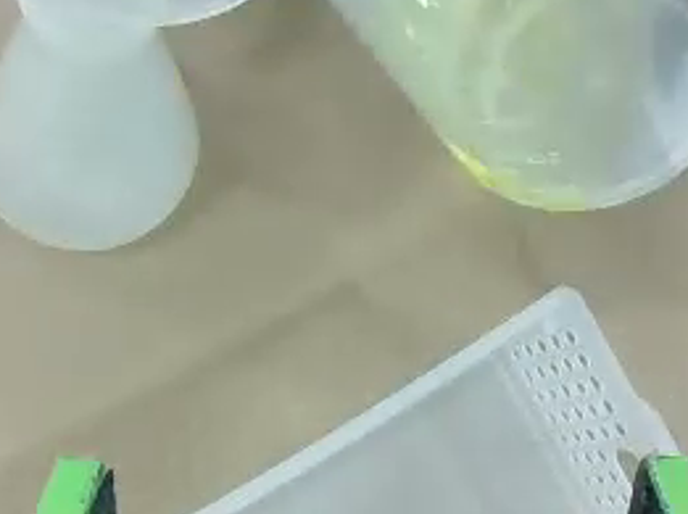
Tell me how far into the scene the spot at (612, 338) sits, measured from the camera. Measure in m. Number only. 0.495
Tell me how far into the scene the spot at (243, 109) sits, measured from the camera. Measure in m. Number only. 0.466
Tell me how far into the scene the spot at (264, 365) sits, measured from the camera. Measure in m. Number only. 0.440
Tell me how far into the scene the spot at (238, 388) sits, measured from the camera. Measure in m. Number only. 0.434
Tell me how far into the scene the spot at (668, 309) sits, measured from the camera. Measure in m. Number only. 0.509
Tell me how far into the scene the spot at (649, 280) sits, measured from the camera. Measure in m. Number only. 0.509
